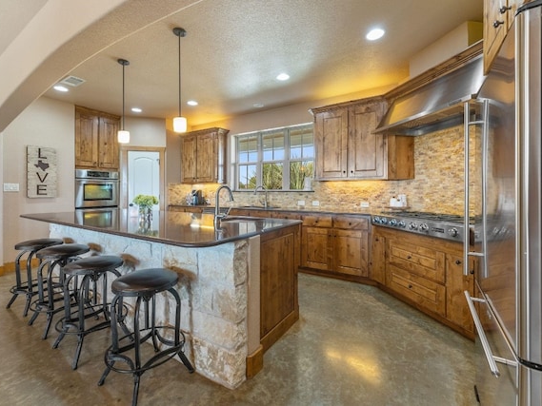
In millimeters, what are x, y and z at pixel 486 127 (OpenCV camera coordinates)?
(1040, -364, 1336)

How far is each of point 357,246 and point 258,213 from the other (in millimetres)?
1758

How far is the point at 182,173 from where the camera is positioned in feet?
20.3

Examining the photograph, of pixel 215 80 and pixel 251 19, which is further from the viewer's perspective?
pixel 215 80

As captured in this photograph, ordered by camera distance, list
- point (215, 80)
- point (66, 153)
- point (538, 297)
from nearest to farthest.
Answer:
point (538, 297)
point (215, 80)
point (66, 153)

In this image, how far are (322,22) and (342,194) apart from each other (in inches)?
103

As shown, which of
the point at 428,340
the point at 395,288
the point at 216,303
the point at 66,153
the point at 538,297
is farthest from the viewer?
the point at 66,153

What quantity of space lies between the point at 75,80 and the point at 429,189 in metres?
5.18

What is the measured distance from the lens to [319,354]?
2122mm

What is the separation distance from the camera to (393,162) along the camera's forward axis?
3724mm

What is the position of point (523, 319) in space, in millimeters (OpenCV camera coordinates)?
(740, 345, 815)

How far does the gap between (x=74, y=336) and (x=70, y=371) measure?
23.4 inches

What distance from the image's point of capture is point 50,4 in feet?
7.29

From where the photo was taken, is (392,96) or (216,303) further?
(392,96)

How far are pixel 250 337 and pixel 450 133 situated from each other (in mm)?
3205

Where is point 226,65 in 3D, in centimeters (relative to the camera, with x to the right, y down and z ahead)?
(-59, -180, 344)

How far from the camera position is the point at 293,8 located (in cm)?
238

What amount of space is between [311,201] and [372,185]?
1.07 metres

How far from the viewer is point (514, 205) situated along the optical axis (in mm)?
866

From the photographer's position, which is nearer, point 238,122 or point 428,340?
point 428,340

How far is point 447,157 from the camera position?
3318 millimetres

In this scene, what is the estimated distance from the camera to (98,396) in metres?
1.59

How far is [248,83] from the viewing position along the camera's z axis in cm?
404
